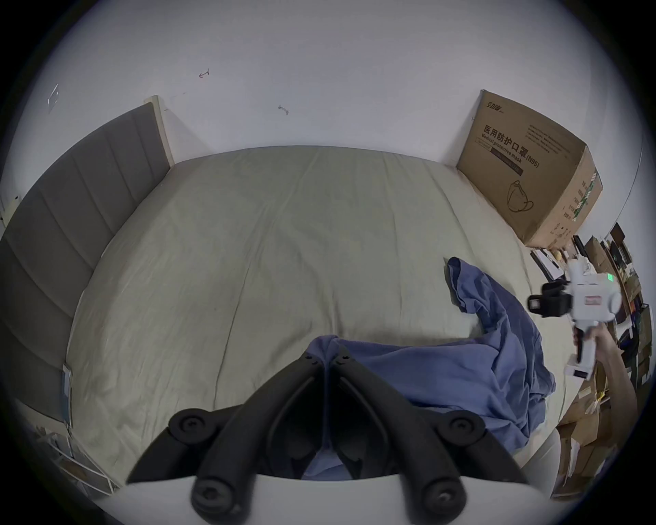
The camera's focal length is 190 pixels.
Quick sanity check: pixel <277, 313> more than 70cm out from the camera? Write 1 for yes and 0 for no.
0
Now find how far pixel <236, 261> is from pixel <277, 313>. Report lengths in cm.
13.6cm.
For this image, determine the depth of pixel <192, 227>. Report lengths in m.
0.394m.
